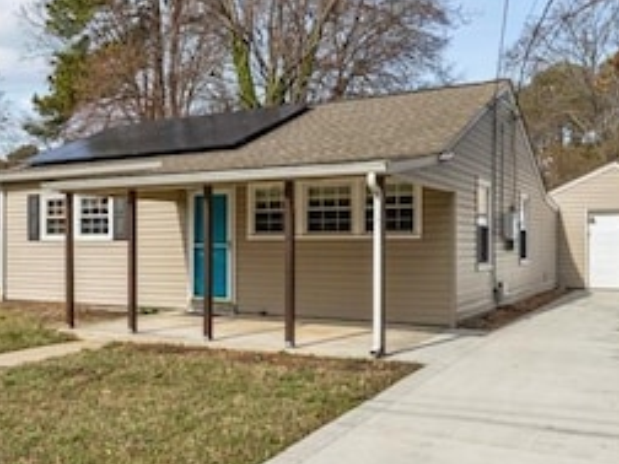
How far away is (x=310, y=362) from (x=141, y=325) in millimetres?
3695

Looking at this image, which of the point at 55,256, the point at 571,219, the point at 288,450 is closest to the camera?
the point at 288,450

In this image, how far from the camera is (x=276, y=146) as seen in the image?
425 inches

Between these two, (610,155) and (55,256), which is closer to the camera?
(55,256)

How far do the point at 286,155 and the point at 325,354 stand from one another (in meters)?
3.02

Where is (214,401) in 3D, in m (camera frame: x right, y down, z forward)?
(-0.79, 1.41, 5.84)

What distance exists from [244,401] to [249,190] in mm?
5894

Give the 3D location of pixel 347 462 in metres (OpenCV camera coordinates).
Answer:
(0.23, 1.44, 4.44)

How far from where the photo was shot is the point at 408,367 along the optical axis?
24.5 feet

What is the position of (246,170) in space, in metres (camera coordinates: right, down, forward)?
(-0.81, -0.77, 9.04)

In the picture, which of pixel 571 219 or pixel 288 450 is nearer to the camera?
pixel 288 450

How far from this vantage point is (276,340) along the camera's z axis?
29.8 feet

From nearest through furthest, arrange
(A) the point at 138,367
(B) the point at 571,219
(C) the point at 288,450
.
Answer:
(C) the point at 288,450, (A) the point at 138,367, (B) the point at 571,219

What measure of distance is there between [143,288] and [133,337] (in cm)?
340

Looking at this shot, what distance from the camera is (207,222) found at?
30.1 ft

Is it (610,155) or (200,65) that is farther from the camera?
(610,155)

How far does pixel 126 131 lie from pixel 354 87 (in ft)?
30.8

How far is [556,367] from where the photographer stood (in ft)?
24.6

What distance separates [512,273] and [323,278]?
16.1ft

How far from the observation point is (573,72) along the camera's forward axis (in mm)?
27221

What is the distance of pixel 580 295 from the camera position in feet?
54.5

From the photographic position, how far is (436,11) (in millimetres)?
20977

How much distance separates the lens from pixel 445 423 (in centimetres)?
538
